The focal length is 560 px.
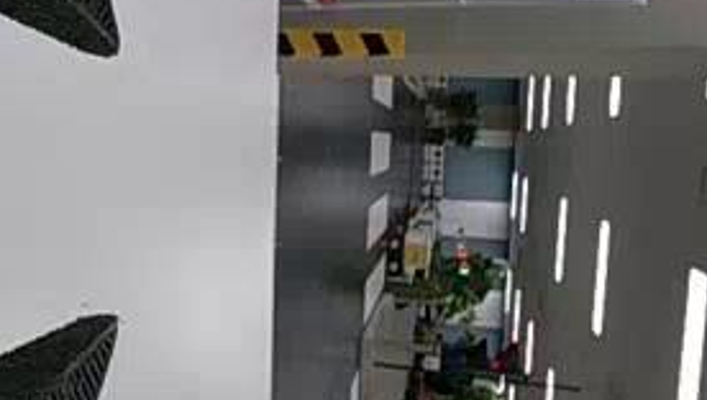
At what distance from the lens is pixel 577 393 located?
22.761 feet

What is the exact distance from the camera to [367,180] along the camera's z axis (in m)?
6.657

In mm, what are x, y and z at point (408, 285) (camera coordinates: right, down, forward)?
(876, 1378, 9032)

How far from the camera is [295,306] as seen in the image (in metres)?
3.822

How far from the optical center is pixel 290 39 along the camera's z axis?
2.200 meters

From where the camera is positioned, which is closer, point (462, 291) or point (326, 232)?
point (326, 232)

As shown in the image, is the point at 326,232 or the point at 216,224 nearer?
the point at 216,224

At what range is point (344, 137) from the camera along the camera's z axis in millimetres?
5162

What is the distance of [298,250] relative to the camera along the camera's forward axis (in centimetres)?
384.6

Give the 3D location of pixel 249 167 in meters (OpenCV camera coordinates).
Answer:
(-0.110, -0.034, 0.582)

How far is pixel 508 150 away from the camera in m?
12.052

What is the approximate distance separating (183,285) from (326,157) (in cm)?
408.2

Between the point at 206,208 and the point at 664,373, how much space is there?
190.28 inches

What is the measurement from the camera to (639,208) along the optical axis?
5218 mm

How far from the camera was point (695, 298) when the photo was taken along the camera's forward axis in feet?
12.769

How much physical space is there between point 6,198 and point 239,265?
0.316 metres

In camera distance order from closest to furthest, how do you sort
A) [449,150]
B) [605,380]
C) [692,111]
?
[692,111], [605,380], [449,150]

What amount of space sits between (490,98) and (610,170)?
6000mm

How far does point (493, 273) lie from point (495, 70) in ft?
25.654

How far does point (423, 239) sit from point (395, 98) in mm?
2342

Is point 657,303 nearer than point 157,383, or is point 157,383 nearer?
point 157,383

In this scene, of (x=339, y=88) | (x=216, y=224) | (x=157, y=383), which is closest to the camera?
(x=157, y=383)

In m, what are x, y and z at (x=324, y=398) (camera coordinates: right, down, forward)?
(-0.263, 1.736, 4.890)
